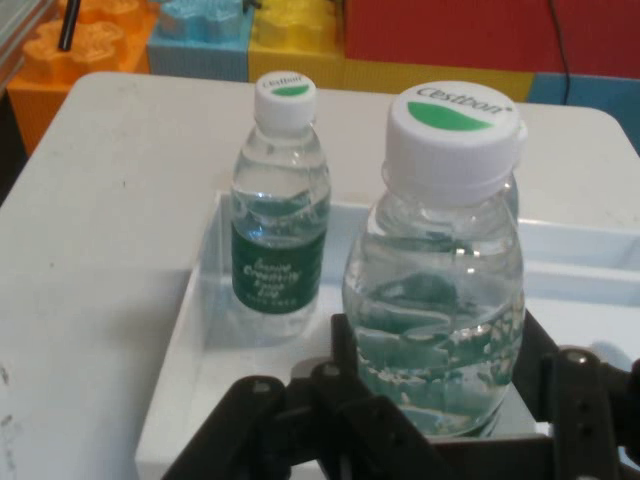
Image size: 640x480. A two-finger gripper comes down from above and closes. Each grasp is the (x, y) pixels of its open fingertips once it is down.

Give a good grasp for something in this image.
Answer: [[224, 131], [334, 153]]

